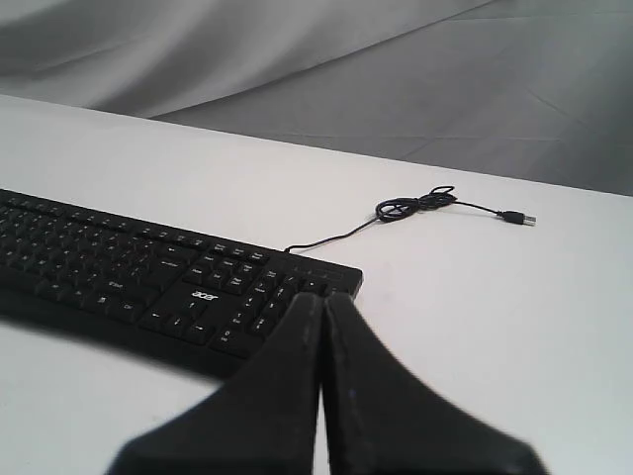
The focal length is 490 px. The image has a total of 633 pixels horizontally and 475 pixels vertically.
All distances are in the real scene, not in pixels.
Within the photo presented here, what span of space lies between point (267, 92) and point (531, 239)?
77.5cm

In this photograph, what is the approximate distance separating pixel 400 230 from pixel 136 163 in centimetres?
37.1

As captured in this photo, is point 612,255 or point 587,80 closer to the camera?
point 612,255

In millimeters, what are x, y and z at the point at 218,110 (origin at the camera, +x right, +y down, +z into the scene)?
(-240, -266, 1201)

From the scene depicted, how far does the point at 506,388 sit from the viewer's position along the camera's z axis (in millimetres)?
346

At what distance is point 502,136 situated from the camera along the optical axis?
1.003 meters

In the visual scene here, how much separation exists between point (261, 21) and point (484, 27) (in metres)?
0.457

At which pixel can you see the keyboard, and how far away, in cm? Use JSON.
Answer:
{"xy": [147, 281], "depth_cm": 40.3}

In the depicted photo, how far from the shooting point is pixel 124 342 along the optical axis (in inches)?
14.16

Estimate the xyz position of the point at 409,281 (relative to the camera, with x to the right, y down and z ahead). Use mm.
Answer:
(87, 58, 449)

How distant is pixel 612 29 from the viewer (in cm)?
84.8

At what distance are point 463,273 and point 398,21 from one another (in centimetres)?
67.4

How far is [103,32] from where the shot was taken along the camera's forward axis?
3.781 feet

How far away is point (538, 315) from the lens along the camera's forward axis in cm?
41.4

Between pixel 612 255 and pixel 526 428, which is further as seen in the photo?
pixel 612 255

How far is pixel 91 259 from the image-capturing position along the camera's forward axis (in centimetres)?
43.1

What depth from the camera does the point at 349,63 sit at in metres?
1.042

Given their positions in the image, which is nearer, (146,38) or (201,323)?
(201,323)

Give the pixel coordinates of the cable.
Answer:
(416, 207)
